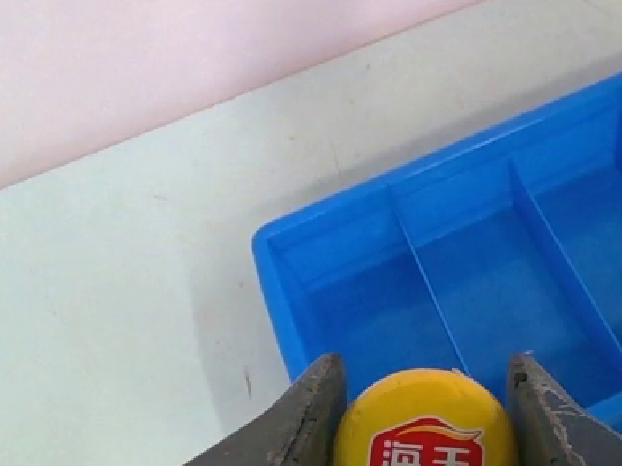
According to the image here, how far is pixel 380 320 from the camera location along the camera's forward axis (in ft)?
1.563

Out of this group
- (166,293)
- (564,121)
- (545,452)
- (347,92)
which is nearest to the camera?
(545,452)

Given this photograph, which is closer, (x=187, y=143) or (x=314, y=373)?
(x=314, y=373)

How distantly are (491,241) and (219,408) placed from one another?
0.222 m

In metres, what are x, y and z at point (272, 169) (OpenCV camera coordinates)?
(-0.028, -0.051, 0.584)

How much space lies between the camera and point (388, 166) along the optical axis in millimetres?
549

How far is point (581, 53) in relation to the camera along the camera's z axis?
0.547m

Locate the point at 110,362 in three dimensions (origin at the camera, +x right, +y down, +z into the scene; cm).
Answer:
(-14.4, 9.7, 53.6)

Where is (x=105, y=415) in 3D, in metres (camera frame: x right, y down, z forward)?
(-0.143, 0.131, 0.513)

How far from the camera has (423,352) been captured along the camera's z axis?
1.490 ft

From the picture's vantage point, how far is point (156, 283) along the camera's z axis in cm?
56.1

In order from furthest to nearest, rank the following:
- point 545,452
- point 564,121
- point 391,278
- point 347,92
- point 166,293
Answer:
1. point 347,92
2. point 166,293
3. point 391,278
4. point 564,121
5. point 545,452

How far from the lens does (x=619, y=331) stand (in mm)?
416

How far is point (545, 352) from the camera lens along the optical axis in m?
0.426

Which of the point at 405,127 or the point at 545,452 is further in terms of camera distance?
the point at 405,127

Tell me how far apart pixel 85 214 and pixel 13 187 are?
87 millimetres

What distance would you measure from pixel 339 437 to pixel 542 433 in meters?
0.037

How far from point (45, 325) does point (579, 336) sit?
0.404 m

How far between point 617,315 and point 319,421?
0.374 metres

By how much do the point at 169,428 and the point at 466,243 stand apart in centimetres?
24.4

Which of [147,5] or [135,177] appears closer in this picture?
[147,5]

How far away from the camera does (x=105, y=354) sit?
0.541 meters

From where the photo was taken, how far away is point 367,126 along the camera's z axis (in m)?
0.577
